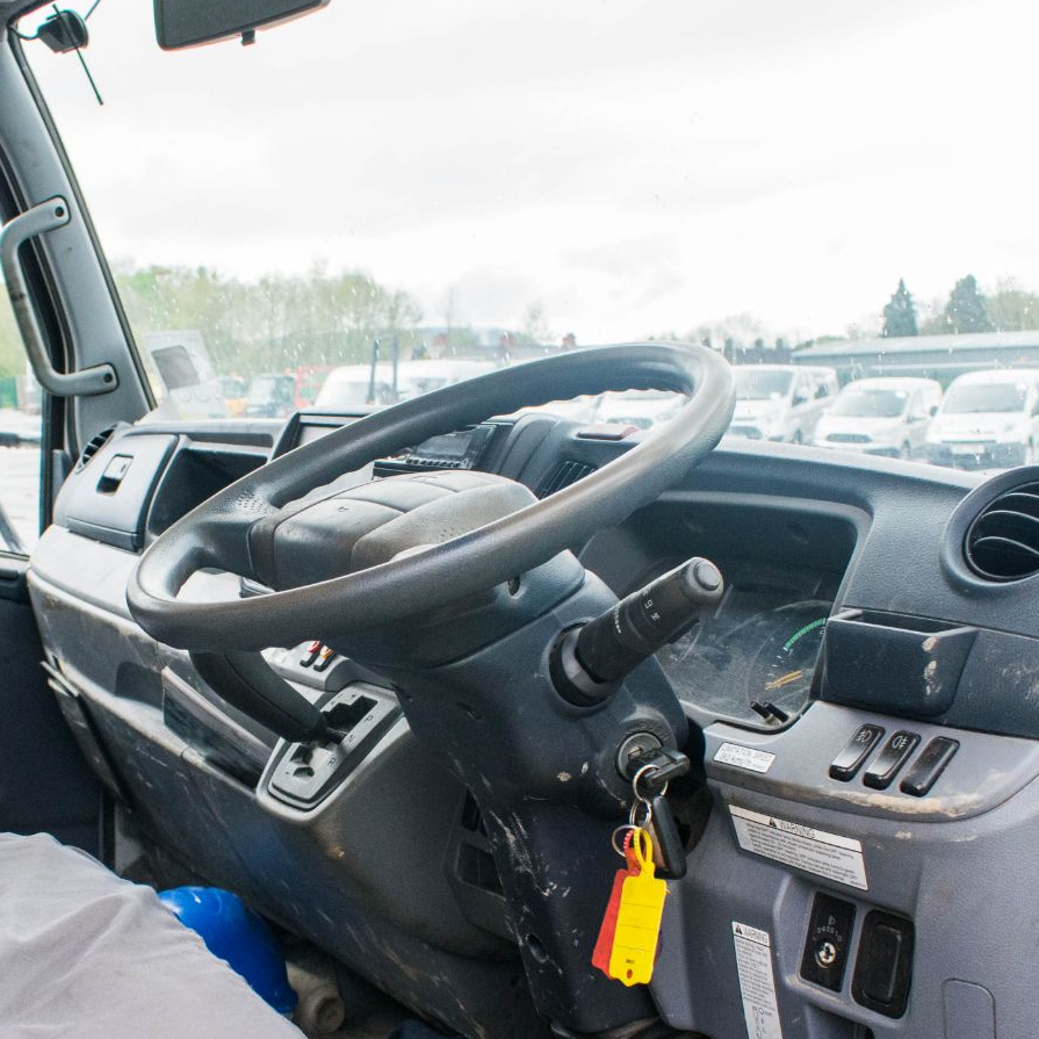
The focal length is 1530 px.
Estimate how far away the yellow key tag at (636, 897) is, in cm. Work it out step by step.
Edge pixels: (649, 835), (624, 984)
Physical size: about 12.0 cm
Apparent size = sqrt((649 - 624)^2 + (984 - 835)^2) = 151 px
Depth = focal length * physical size / apparent size = 1530 * 12.0 / 151 = 121.6 cm
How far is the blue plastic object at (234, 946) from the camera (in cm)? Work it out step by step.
Edge pixels: (163, 890), (292, 1014)
Physical size: about 26.7 cm
Apparent size = sqrt((292 - 163)^2 + (1014 - 890)^2) = 179 px
Depth = focal length * physical size / apparent size = 1530 * 26.7 / 179 = 228.2 cm
